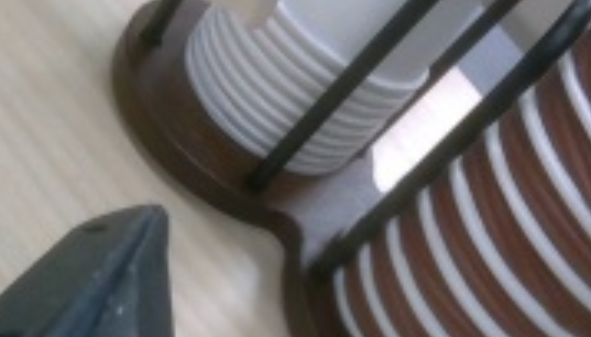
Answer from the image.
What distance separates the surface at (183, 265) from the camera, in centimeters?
22 cm
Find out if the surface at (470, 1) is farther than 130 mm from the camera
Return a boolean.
true
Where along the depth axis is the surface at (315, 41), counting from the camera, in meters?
0.22 m
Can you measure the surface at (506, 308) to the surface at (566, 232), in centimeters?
3 cm
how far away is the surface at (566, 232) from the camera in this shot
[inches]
7 in
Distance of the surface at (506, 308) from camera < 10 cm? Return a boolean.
false
